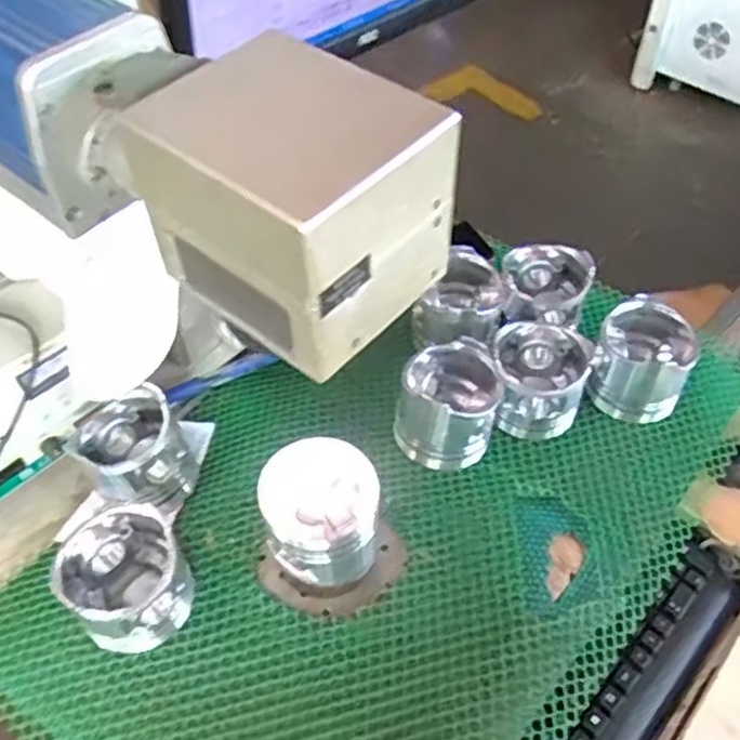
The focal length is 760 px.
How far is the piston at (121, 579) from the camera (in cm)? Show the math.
Opposite edges: (82, 523), (175, 634)
Real size ≈ 11.4 cm
Size in pixels = sqrt((175 - 82)^2 + (634 - 523)^2) = 145 px
Depth = focal length * real size / size in pixels = 760 * 11.4 / 145 = 59.8 cm
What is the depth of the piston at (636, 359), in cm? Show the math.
Opposite edges: (667, 305), (613, 418)
Real size ≈ 12.4 cm
Size in pixels = sqrt((667 - 613)^2 + (418 - 305)^2) = 125 px
Depth = focal length * real size / size in pixels = 760 * 12.4 / 125 = 75.4 cm
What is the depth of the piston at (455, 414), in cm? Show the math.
Opposite edges: (451, 342), (451, 471)
Real size ≈ 12.1 cm
Size in pixels = 471 - 342 = 129 px
Depth = focal length * real size / size in pixels = 760 * 12.1 / 129 = 71.3 cm
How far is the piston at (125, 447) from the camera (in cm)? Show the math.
Opposite edges: (107, 403), (169, 511)
Real size ≈ 11.3 cm
Size in pixels = sqrt((169 - 107)^2 + (511 - 403)^2) = 125 px
Depth = focal length * real size / size in pixels = 760 * 11.3 / 125 = 68.7 cm
